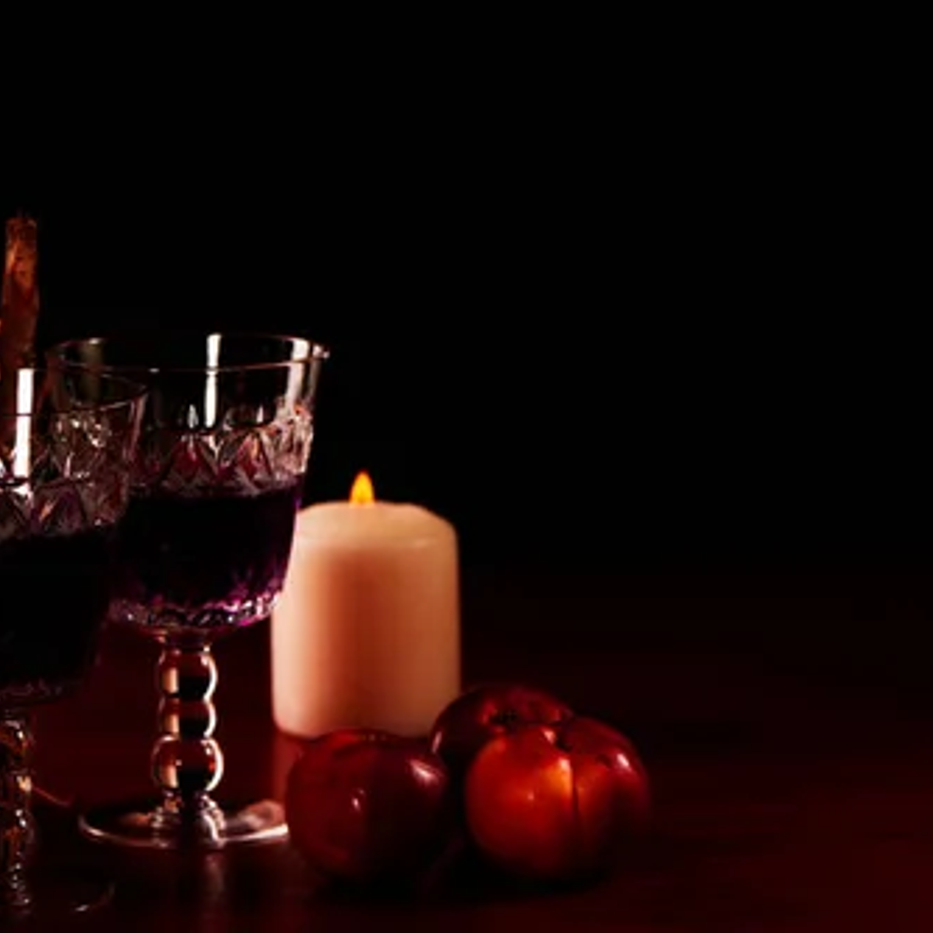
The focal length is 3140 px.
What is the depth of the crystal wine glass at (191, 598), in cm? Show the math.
Edges: (187, 334), (213, 845)
Actual span ≈ 34.8 cm
Span in the image = √((213 − 187)² + (845 − 334)²) = 512 px
Depth = focal length × actual span / span in the image = 3140 × 34.8 / 512 = 213.4 cm
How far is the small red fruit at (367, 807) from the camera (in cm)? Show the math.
Edges: (283, 805), (450, 805)
Actual span ≈ 10.7 cm
Span in the image = 450 − 283 = 167 px
Depth = focal length × actual span / span in the image = 3140 × 10.7 / 167 = 201.2 cm
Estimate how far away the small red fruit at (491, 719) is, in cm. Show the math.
Edges: (434, 751), (543, 689)
Actual span ≈ 8.6 cm
Span in the image = √((543 − 434)² + (751 − 689)²) = 125 px
Depth = focal length × actual span / span in the image = 3140 × 8.6 / 125 = 216.0 cm
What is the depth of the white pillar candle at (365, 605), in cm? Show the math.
Edges: (365, 473), (365, 727)
Actual span ≈ 19.5 cm
Span in the image = 727 − 473 = 254 px
Depth = focal length × actual span / span in the image = 3140 × 19.5 / 254 = 241.1 cm
